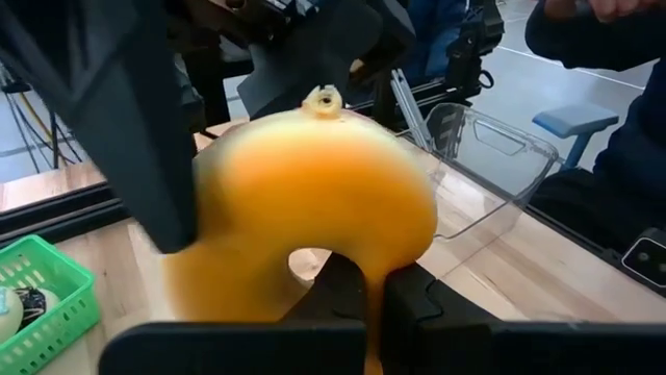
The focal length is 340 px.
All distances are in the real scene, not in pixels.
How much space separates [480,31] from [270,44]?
681 mm

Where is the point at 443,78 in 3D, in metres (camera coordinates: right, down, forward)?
(0.249, -0.258, 0.776)

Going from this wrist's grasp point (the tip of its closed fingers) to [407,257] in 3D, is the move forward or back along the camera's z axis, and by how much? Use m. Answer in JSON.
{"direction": "back", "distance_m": 0.030}

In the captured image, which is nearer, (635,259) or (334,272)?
(334,272)

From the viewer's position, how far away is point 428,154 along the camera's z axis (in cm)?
56.3

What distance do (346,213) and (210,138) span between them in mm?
545

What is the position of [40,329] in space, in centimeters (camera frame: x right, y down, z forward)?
(-24.0, 11.3, 27.0)

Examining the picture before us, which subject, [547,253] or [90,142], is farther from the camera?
[547,253]

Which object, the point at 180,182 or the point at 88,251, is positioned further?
the point at 88,251

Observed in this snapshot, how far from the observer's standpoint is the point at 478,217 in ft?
1.473

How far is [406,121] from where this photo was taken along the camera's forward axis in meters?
0.601

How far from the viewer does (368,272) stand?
0.080 m

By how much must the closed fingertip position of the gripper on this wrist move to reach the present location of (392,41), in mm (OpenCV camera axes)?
(15, -86, 40)

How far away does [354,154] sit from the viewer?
6.9 cm

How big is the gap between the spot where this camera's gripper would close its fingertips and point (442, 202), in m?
0.388

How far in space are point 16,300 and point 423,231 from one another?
0.364 m

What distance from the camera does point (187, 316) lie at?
0.260ft

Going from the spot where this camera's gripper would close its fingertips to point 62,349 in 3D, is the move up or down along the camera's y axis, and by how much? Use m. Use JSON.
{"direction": "down", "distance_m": 0.122}

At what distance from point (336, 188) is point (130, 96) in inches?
1.63

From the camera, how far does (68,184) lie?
0.471 m

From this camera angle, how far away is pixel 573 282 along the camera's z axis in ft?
1.213

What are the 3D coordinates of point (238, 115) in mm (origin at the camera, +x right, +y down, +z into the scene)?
(-248, -193, 860)

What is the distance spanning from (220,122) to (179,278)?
2.681 ft

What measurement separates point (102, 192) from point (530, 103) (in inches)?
65.17

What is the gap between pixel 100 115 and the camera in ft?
0.213
